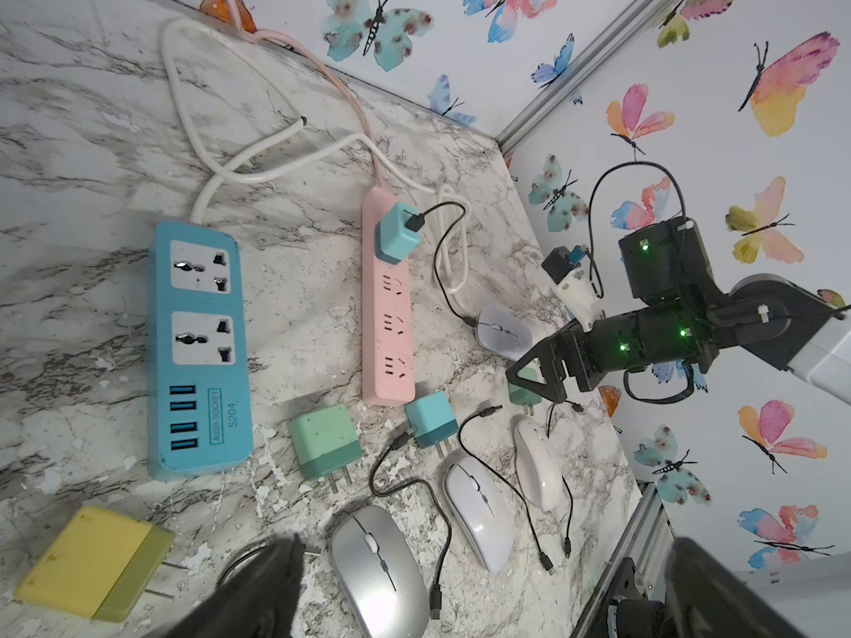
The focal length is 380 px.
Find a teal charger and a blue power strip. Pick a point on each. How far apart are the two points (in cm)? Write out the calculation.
Teal charger: at (396, 239), depth ~ 36.2 cm
Blue power strip: at (197, 301), depth ~ 25.1 cm
Difference in the image plane ~ 12.9 cm
Depth difference = 36.2 - 25.1 = 11.1 cm
Straight-line distance = sqrt(difference in the image plane**2 + depth difference**2) = sqrt(12.9**2 + 11.1**2) = 17.0 cm
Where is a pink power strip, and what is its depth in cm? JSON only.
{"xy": [388, 324], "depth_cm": 36.6}
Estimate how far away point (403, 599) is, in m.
0.289
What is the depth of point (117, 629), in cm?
19.9
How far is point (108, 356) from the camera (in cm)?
23.3
